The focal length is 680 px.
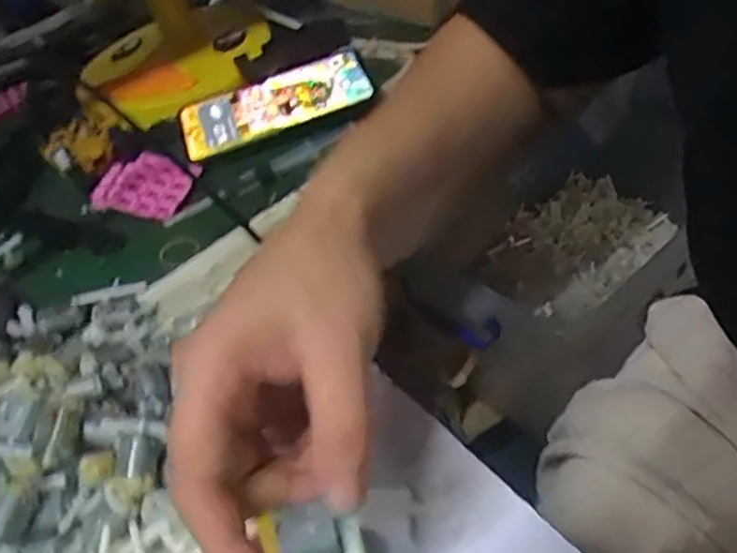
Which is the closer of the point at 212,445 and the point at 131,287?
the point at 212,445

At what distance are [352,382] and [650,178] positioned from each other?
101.1 cm

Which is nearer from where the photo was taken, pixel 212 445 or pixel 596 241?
pixel 212 445

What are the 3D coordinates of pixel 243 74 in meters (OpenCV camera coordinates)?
(-0.116, -0.188, 0.641)

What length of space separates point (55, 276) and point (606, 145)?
0.896m

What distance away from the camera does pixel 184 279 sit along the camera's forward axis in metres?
0.458

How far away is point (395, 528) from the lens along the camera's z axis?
32.1cm

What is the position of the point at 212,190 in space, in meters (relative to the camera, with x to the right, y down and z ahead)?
(-0.120, -0.066, 0.532)

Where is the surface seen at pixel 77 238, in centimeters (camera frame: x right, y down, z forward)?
(-22.3, -2.9, 53.3)

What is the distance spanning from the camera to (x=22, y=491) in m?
0.357

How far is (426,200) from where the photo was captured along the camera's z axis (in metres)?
0.330

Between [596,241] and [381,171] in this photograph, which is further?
[596,241]

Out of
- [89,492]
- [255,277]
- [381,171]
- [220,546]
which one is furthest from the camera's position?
[89,492]

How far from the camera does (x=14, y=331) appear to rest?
1.432ft

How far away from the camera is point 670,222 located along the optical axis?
105.7 cm

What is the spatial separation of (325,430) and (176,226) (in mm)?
325

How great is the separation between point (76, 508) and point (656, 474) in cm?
30.6

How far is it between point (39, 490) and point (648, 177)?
102.1 cm

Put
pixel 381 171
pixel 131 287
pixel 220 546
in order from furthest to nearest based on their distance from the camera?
pixel 131 287, pixel 381 171, pixel 220 546

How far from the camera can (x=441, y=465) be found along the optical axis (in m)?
0.338

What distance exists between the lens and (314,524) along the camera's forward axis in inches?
9.11

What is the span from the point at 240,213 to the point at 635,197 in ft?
2.623

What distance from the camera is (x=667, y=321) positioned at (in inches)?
16.94
